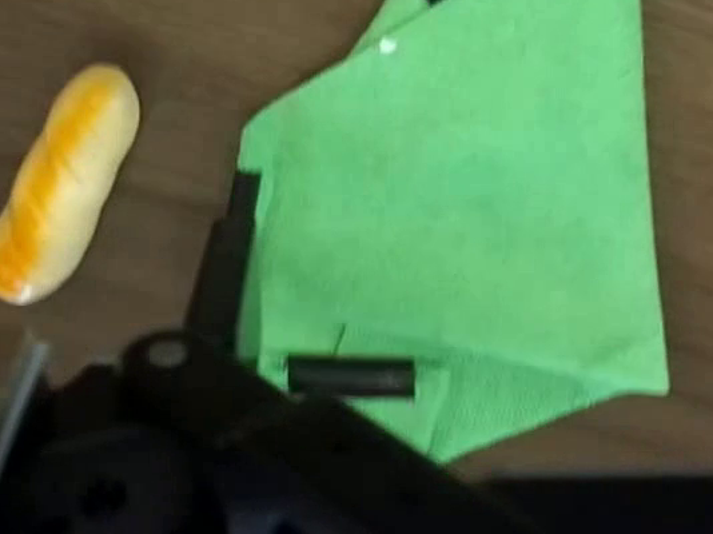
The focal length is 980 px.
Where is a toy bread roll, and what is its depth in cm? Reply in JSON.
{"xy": [59, 186], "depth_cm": 35.0}
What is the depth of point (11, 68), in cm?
36.7
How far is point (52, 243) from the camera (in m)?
0.360
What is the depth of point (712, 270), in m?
0.372
